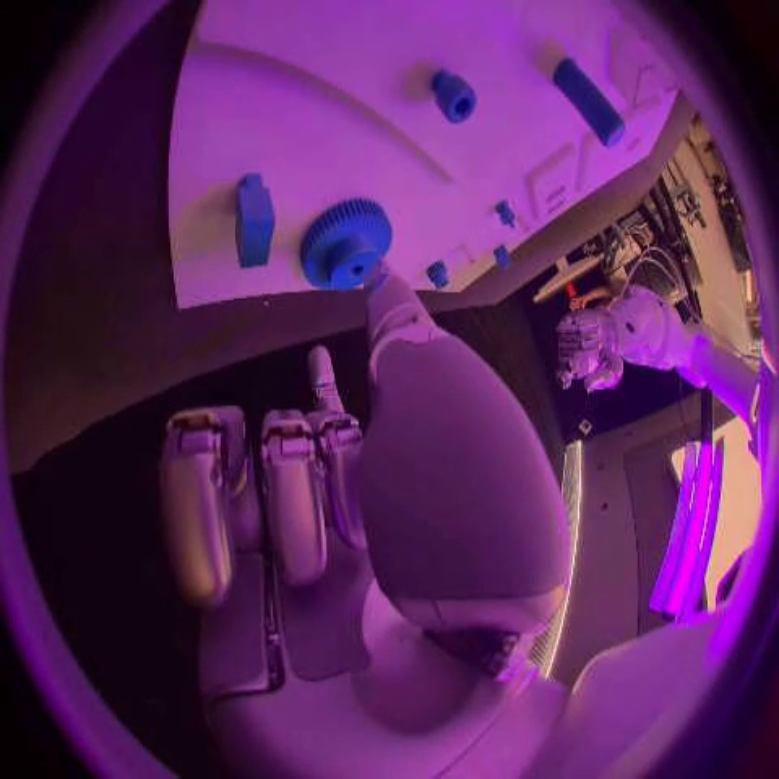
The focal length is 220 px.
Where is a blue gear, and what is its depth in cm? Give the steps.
Pixel: (349, 239)
Endpoints: (312, 282), (376, 205)
Apparent span = √((376 - 312)² + (282 - 205)²) = 100 px
Real span ≈ 5.4 cm
Distance = focal length × real span / apparent span = 220 × 5.4 / 100 = 11.9 cm
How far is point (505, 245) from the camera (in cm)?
25.3
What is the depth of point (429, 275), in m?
0.221
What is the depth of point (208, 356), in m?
0.159
